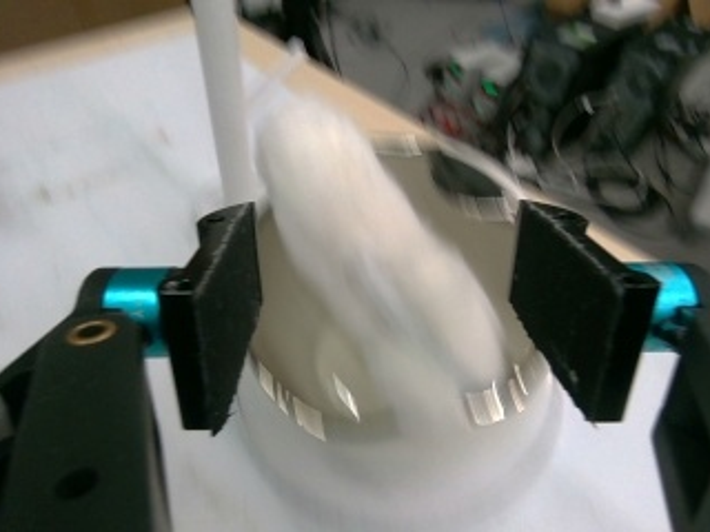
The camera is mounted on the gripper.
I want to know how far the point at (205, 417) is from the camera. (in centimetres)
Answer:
~7.9 cm.
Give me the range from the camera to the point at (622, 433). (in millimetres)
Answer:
~237 mm.
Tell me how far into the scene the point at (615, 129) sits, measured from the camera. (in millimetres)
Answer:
~1427 mm.
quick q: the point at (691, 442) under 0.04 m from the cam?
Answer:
No.
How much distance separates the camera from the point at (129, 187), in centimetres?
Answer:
~33.9 cm.
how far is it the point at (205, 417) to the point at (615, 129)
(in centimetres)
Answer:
~162.1 cm.
